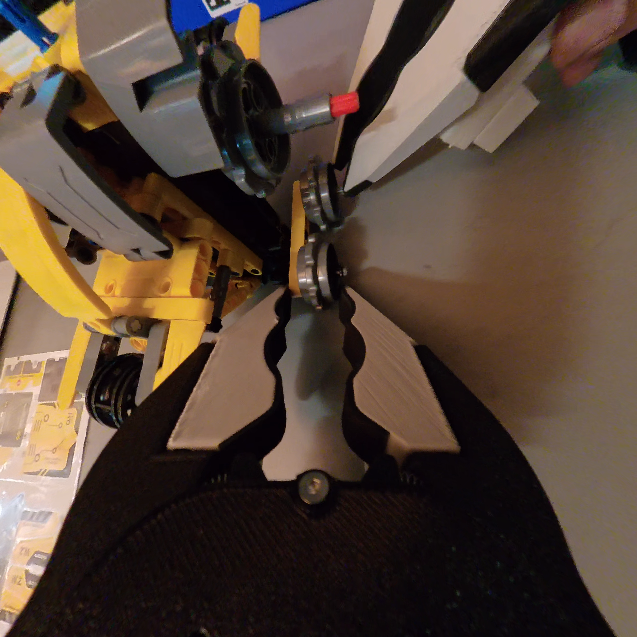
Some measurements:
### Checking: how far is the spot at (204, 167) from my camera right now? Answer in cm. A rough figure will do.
8 centimetres

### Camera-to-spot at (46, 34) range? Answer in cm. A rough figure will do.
6 centimetres

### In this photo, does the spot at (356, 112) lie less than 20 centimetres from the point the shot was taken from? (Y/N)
Y

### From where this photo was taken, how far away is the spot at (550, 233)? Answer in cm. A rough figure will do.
13 centimetres

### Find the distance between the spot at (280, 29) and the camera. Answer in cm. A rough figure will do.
24 centimetres

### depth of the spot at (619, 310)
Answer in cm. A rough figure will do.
11 centimetres

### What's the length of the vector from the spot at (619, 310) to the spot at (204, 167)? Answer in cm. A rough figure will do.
17 centimetres

